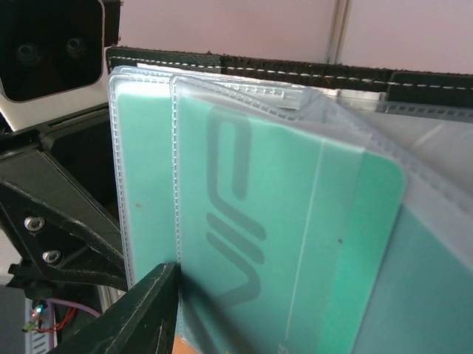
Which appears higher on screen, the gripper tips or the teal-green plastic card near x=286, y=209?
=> The teal-green plastic card near x=286, y=209
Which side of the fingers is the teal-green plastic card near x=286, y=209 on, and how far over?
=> Right 1.2cm
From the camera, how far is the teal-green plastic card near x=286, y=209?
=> 7.1cm
